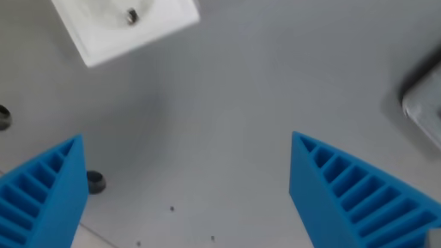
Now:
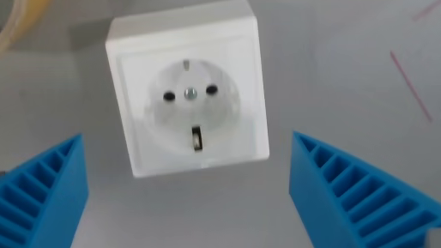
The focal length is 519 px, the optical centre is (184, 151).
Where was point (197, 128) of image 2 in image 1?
[132, 11]
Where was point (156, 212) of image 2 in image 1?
[135, 112]
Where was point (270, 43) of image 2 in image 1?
out of view
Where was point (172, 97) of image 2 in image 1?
out of view
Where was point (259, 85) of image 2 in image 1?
out of view
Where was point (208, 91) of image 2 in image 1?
out of view
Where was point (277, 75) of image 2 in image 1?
out of view
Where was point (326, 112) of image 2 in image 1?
out of view
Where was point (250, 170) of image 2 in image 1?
[208, 51]
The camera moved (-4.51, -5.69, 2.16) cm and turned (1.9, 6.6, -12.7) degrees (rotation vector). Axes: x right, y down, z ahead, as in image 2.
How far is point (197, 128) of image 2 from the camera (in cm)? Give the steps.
In image 1: (132, 11)
Lens distortion: small
Corrected for the turn = (132, 11) rotated by (-1.9, -6.6, 12.7) degrees = (103, 13)
Disparity in y = 13 - 128 = -115 px
Pixels from centre = 13 - 151 = -138 px
Depth = (focal length * move down - pixels from centre * move ahead) / disparity = (519 * (-5.69) - (-138) * 2.16) / (-115) = (-2953.11 - (-298.08)) / (-115) = -2655.03 / (-115) = 23.1 cm
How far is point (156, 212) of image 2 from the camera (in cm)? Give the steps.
In image 1: (135, 112)
Lens distortion: small
Corrected for the turn = (135, 112) rotated by (-1.9, -6.6, 12.7) degrees = (83, 112)
Disparity in y = 112 - 212 = -100 px
Pixels from centre = 112 - 151 = -39 px
Depth = (focal length * move down - pixels from centre * move ahead) / disparity = (519 * (-5.69) - (-39) * 2.16) / (-100) = (-2953.11 - (-84.24)) / (-100) = -2868.87 / (-100) = 28.7 cm
